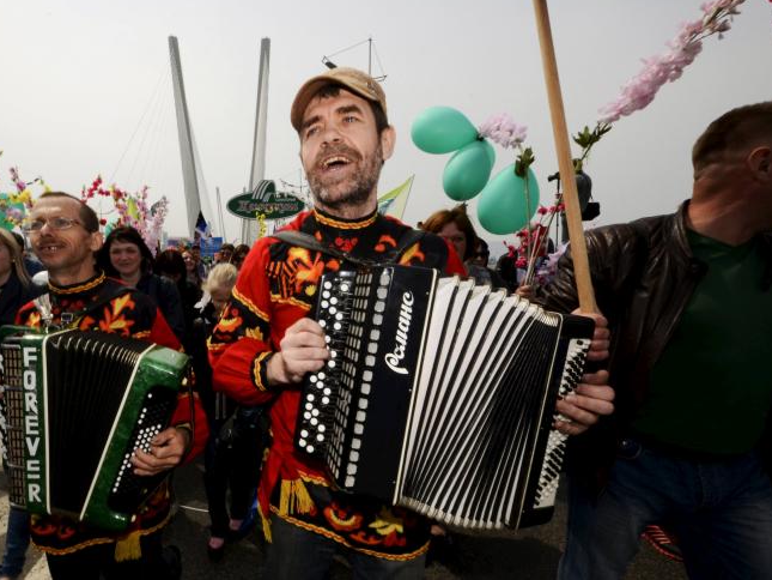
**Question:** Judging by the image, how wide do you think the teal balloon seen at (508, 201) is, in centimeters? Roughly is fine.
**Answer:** about 22 cm

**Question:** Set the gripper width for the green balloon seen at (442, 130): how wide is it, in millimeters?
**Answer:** about 195 mm

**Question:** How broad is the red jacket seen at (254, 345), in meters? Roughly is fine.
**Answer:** about 0.54 m

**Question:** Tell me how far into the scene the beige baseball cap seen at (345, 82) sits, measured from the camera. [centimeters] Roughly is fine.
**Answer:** about 84 cm

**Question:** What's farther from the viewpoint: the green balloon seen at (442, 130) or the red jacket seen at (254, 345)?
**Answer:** the green balloon

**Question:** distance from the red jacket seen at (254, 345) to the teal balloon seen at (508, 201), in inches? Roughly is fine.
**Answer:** about 60 in

